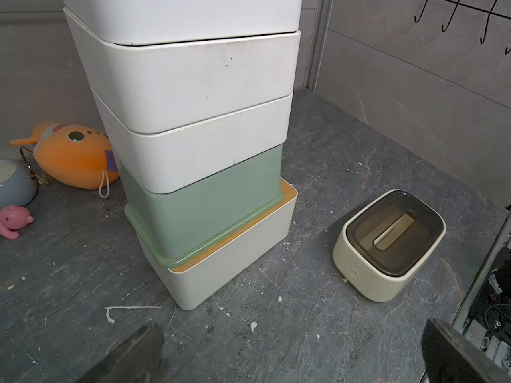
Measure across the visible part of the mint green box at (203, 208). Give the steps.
Actual size: about 20.2 cm
Edge pixels: (126, 216), (280, 201)
Size in pixels = sqrt((280 - 126)^2 + (216 - 201)^2) = 155 px
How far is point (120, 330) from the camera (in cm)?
33.7
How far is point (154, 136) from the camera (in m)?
0.213
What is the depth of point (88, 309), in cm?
34.8
